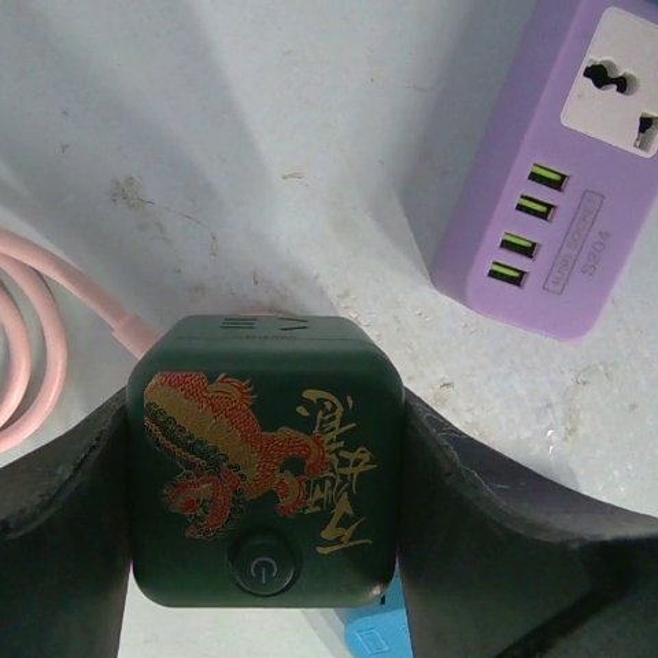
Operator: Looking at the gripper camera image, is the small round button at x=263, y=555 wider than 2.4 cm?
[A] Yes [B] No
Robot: [B] No
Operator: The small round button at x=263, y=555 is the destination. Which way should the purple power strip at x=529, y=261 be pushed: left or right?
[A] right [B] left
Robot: [B] left
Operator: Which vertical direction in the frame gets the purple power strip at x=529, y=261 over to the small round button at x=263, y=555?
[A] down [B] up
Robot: [A] down
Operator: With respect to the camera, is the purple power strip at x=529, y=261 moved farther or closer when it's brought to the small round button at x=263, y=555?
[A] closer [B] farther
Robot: [A] closer
